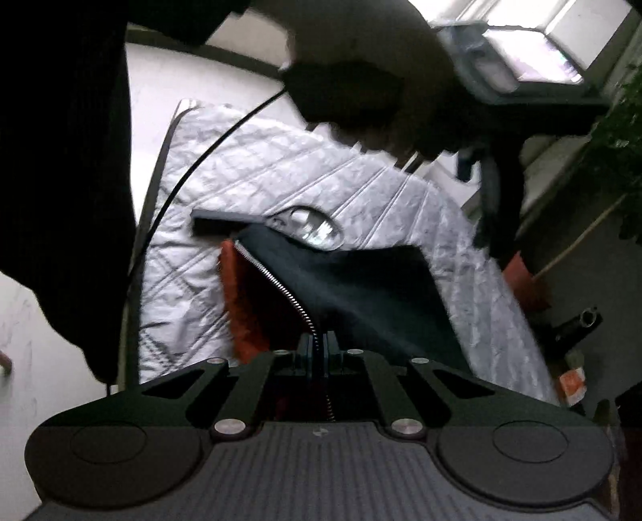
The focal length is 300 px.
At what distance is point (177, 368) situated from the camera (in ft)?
0.540

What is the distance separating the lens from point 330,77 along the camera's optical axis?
0.128 meters

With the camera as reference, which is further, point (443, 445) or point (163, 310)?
point (163, 310)

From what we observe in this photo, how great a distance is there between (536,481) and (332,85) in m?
0.168

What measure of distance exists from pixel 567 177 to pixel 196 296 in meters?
1.027

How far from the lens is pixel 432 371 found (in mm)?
79

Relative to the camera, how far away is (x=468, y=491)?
0.037 metres

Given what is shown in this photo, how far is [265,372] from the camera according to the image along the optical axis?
0.269ft

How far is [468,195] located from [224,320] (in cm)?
95.2

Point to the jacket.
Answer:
(361, 289)

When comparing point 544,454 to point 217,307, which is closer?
point 544,454

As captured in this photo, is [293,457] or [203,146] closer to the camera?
[293,457]

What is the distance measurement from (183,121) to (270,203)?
0.531ft

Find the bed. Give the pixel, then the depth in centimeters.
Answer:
[249,176], 30.4 centimeters

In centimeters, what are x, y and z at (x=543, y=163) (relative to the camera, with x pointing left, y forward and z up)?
(-71.7, 74.5, 35.8)

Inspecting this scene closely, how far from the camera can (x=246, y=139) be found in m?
0.348

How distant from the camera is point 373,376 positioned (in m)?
0.078

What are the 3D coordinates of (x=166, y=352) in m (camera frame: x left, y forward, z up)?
(0.100, 0.166, -0.051)

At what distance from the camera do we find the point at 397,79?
0.123 metres
